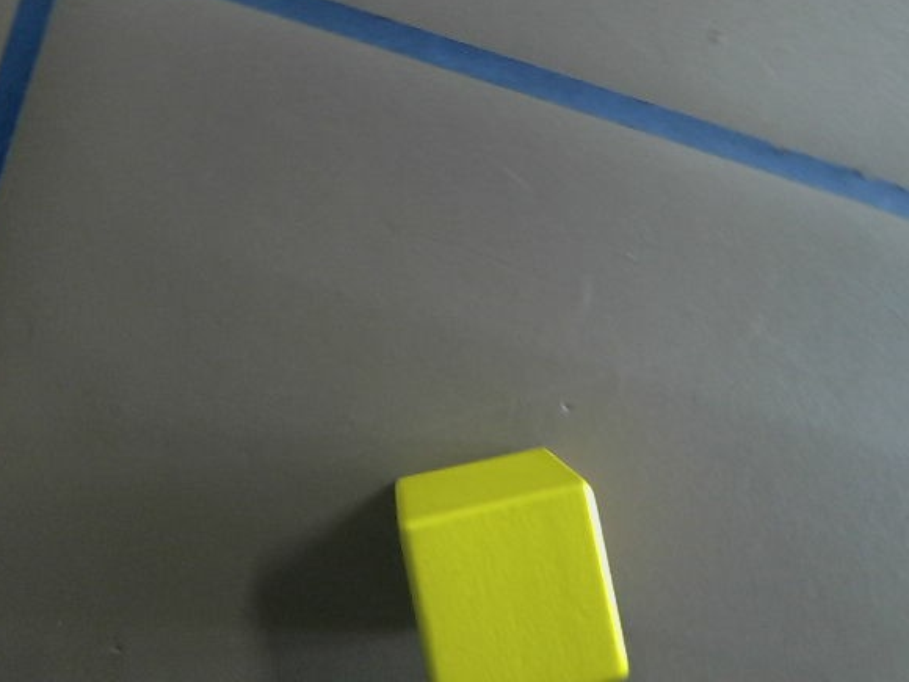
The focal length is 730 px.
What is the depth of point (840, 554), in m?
0.239
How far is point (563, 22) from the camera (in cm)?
23.3
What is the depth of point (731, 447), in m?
0.236
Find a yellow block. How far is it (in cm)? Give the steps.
Location: (500, 532)
Edges: (414, 597), (606, 558)
Apparent size = sqrt((606 - 414)**2 + (597 - 558)**2) = 196 px
True size ~ 4.9 cm
Depth = focal length * true size / apparent size = 730 * 4.9 / 196 = 18.3 cm
